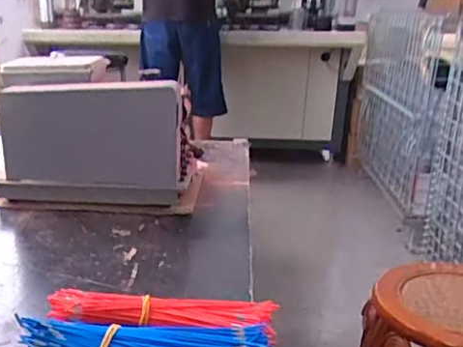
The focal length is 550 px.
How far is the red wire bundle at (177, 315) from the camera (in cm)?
60.6
